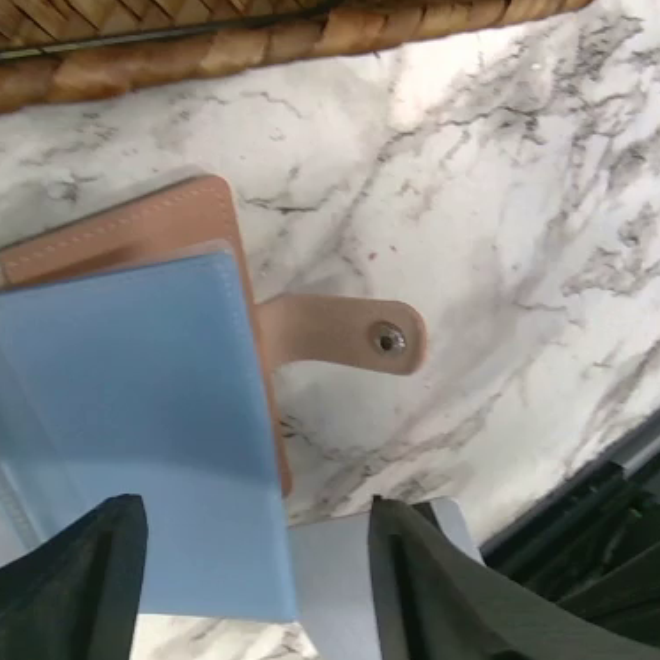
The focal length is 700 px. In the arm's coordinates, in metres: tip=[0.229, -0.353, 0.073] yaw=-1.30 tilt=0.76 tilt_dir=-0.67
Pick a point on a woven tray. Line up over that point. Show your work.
Woven tray: at (69, 64)
Spot straight below the gripper: (221, 488)
Error right in the picture: about -0.038 m
Error up in the picture: about 0.084 m
Picture right, in the arm's axes = (cos(yaw), sin(yaw)) = (cos(-1.30), sin(-1.30)) = (0.267, -0.964)
Picture up, in the arm's axes = (-sin(yaw), cos(yaw)) = (0.964, 0.267)
Move = error right * picture right + error up * picture up = -0.038 * (0.267, -0.964) + 0.084 * (0.964, 0.267) = (0.071, 0.059) m
Goal = tip + move = (0.229, -0.353) + (0.071, 0.059) = (0.300, -0.294) m
Distance to move = sqrt(0.071^2 + 0.059^2) = 0.092 m
Lined up before the move (within 0.02 m)? 0.092 >= 0.02, so no
